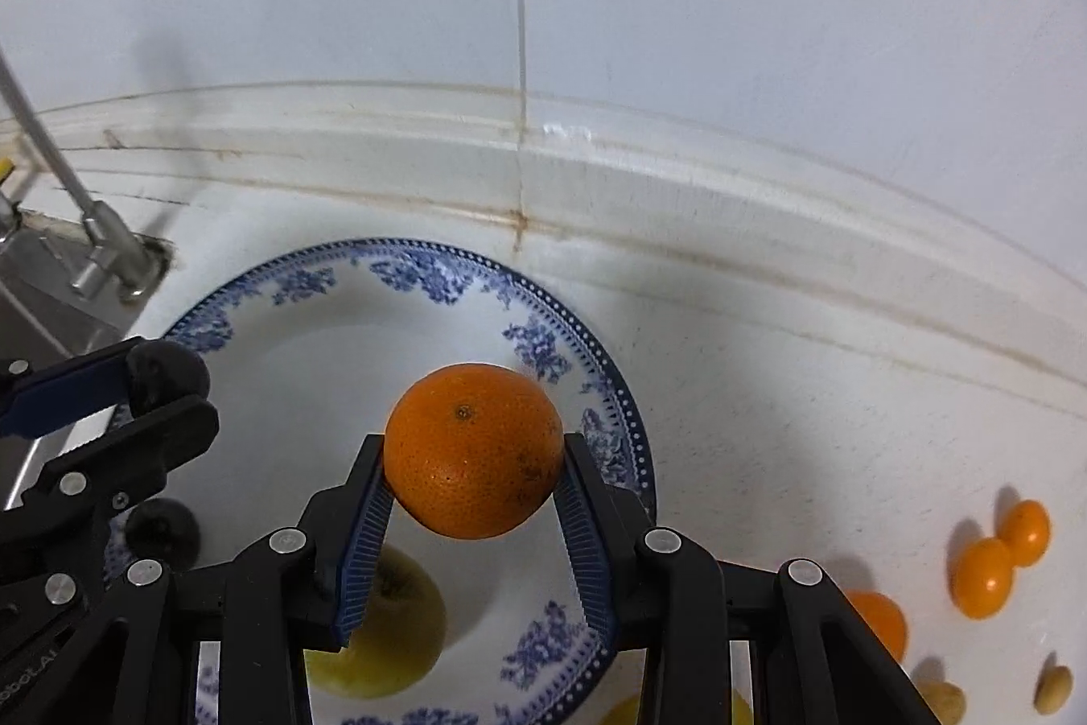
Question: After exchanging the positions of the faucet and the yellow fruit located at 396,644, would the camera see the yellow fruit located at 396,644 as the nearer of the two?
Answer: no

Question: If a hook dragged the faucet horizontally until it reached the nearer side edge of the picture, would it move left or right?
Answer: left

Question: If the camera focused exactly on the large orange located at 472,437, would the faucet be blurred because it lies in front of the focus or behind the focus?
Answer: behind the focus

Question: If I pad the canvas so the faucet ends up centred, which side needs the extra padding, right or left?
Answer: left

